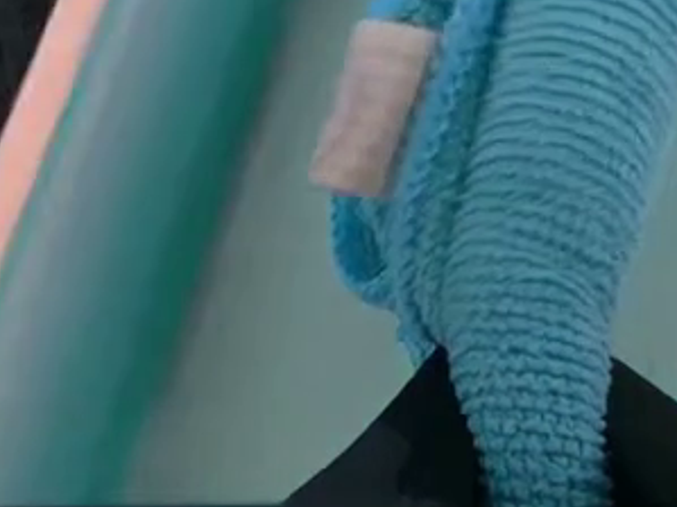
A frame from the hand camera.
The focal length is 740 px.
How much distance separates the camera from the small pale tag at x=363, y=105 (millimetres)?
107mm

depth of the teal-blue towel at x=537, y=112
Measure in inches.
3.4in

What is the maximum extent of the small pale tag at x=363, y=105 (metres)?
0.026m

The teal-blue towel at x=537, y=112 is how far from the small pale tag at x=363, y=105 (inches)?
1.2in

